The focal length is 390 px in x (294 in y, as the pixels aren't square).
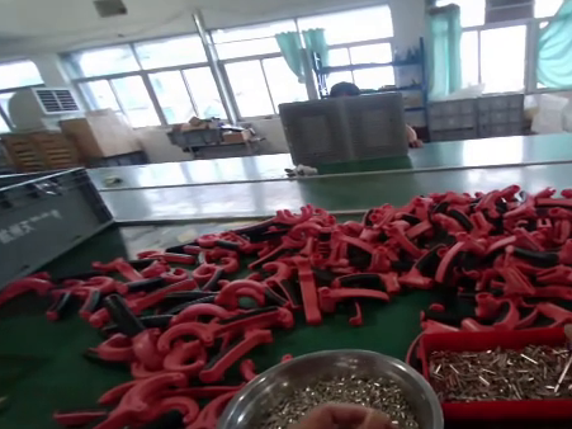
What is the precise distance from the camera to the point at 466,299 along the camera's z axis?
1.660 feet

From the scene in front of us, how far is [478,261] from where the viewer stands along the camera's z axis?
1.800 ft

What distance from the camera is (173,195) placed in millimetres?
8154

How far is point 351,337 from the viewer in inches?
20.27

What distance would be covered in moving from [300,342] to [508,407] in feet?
0.91

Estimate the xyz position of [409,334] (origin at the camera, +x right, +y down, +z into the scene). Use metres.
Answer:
(0.162, 0.211, 0.485)

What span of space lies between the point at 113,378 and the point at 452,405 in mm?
445

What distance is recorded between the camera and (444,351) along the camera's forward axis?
0.41 metres

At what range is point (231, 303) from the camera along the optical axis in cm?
59.7

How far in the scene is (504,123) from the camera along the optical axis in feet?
14.95

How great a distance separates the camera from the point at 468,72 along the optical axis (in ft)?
16.35

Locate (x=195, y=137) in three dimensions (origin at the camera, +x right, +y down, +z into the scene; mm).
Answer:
(-1444, -1729, 7447)

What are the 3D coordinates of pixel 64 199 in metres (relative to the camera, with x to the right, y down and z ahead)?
(-0.543, -0.044, 1.163)

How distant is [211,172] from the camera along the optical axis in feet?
23.90
